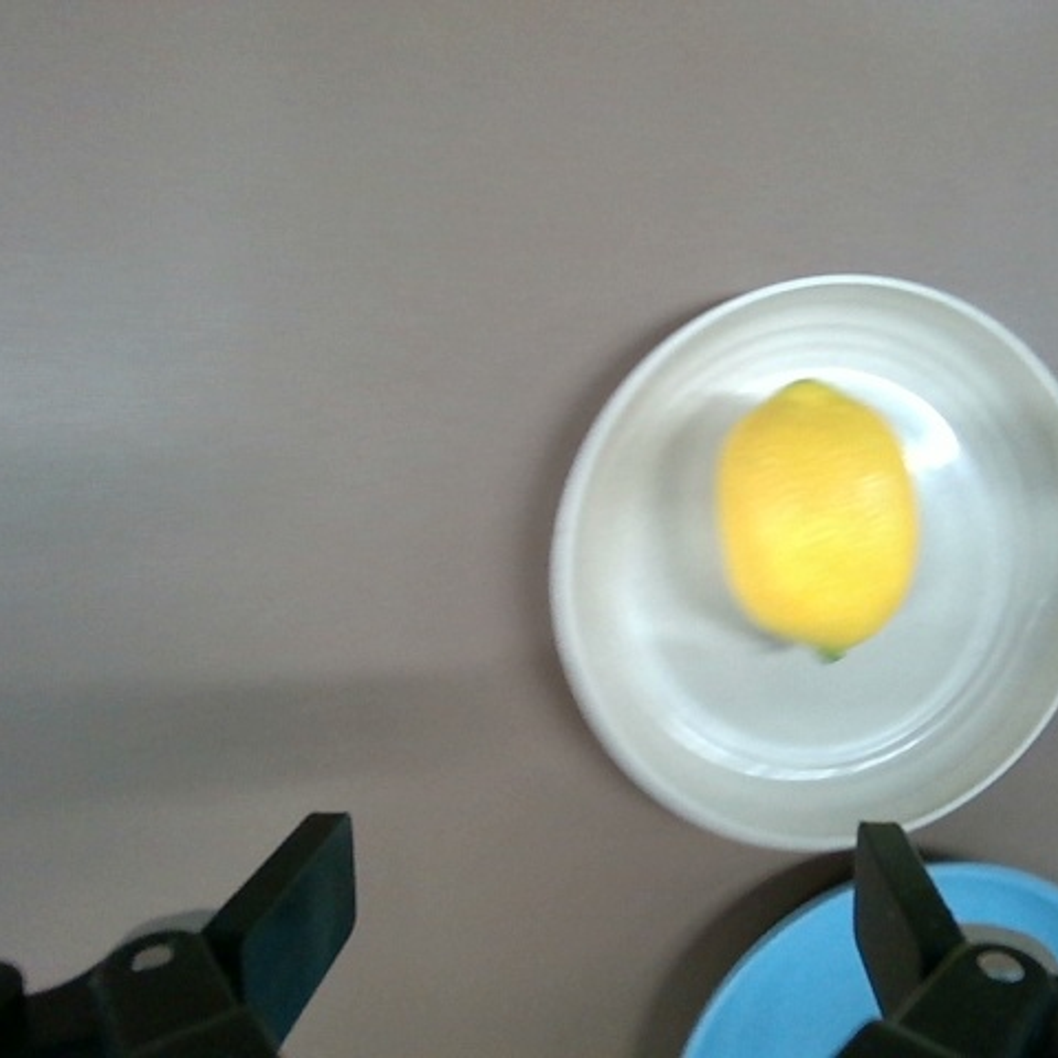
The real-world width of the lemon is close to 5.9 cm.
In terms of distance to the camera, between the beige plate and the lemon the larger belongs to the beige plate.
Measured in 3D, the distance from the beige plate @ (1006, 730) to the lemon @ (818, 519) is 13.3 cm.
